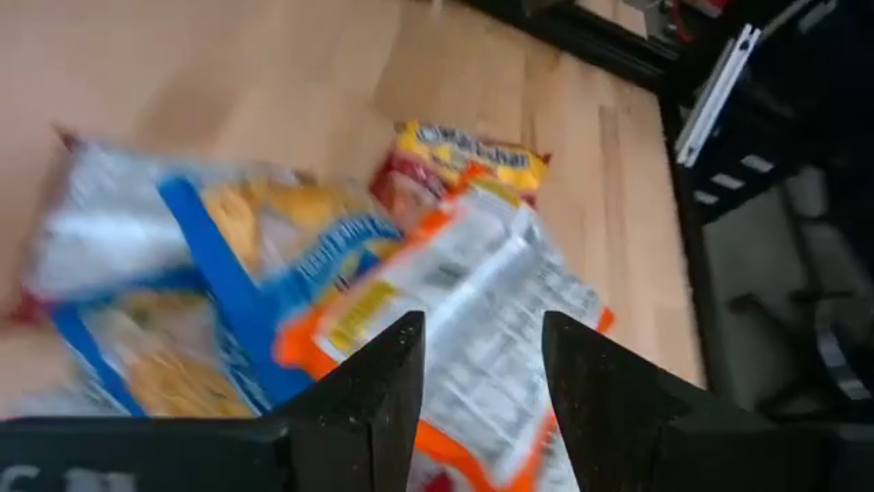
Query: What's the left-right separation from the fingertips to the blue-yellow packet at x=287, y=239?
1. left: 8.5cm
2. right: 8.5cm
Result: 1.
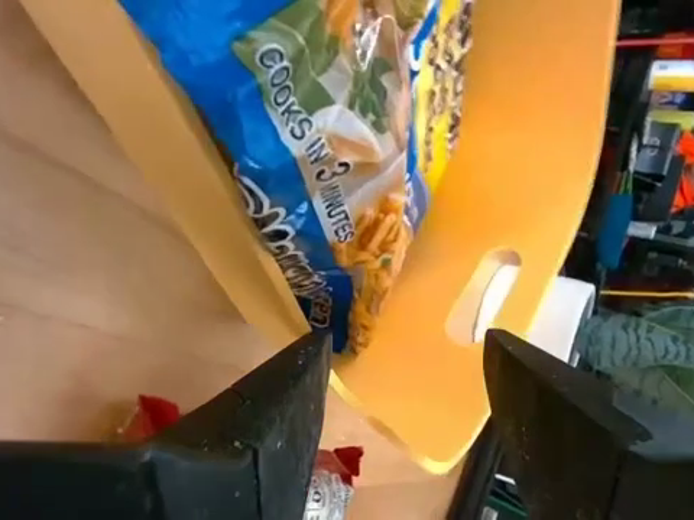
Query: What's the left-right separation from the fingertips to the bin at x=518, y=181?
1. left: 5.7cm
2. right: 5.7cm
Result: 2.
